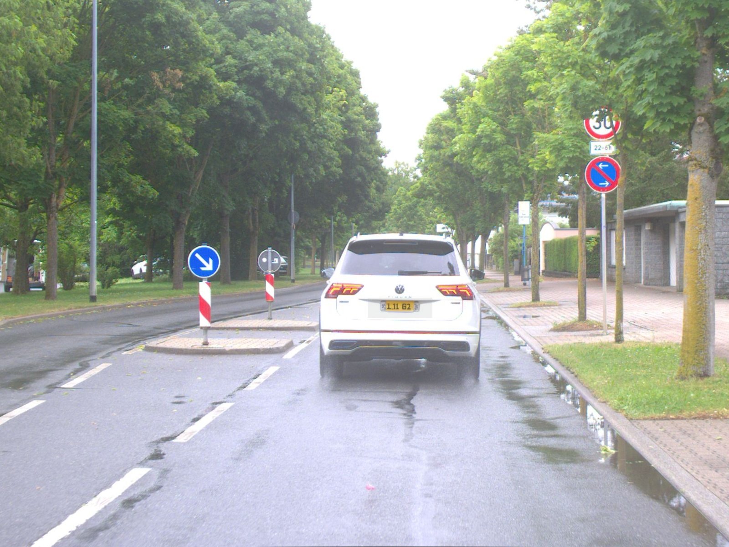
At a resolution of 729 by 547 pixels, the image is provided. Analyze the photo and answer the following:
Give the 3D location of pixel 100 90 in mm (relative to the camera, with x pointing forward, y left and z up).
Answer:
(42613, 7205, 4960)

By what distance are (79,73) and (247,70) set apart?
8988 mm

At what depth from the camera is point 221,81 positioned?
42.5 m

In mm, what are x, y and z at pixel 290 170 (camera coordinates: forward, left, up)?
(68330, 3246, 4481)

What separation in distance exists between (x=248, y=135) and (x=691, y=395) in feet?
121

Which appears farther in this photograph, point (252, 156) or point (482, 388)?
point (252, 156)

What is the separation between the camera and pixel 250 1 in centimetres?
4989

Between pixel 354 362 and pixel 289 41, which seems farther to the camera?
pixel 289 41

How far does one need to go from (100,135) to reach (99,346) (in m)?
20.1

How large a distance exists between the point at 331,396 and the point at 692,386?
3811mm

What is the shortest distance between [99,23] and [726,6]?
96.6ft

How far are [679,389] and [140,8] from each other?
28459mm

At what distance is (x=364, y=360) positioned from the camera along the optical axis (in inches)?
650

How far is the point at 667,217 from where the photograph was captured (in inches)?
2032

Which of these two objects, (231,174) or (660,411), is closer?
(660,411)

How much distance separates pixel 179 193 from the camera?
168ft

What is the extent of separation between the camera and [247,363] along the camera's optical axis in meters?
19.2

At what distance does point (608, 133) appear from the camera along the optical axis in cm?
2537

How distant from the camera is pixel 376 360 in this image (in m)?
16.8

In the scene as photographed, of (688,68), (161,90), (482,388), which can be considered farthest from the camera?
(161,90)

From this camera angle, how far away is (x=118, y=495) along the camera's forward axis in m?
9.15

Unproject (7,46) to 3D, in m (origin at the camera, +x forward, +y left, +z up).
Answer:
(29.32, 6.69, 4.22)

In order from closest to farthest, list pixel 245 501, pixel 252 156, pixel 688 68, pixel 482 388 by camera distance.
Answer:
pixel 245 501 → pixel 688 68 → pixel 482 388 → pixel 252 156
